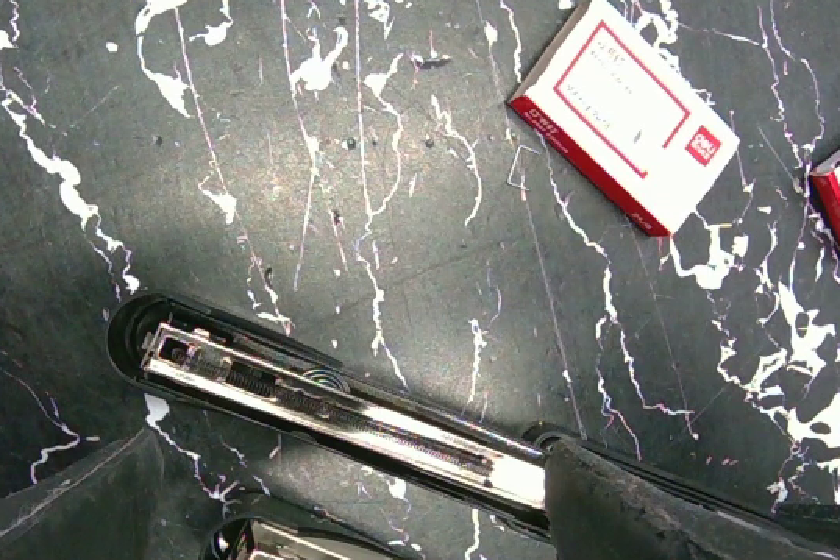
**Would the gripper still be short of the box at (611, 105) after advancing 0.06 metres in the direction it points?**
Yes.

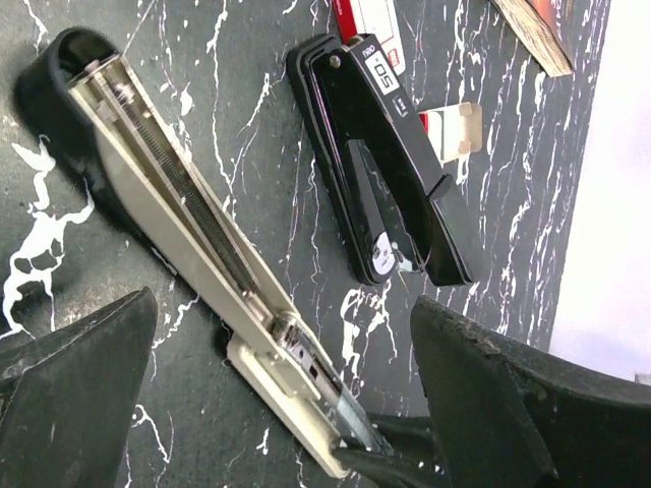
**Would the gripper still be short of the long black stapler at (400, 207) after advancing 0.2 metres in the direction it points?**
No.

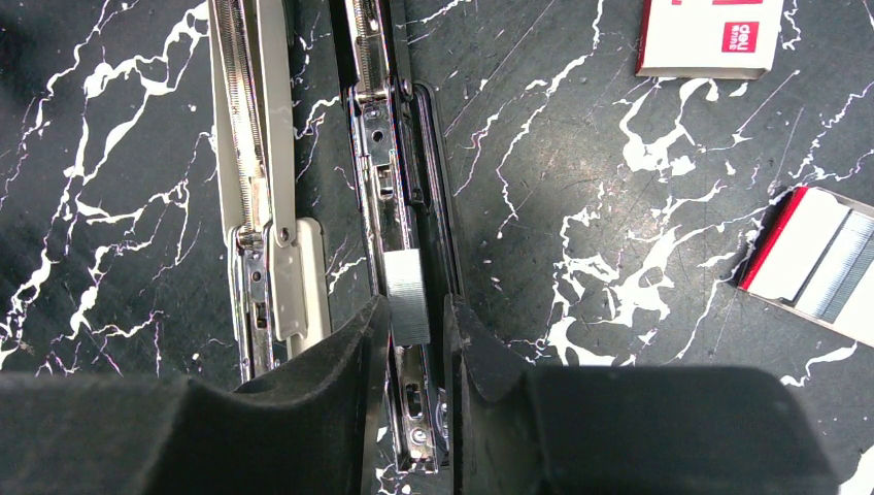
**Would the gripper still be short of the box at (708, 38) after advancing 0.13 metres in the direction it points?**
No.

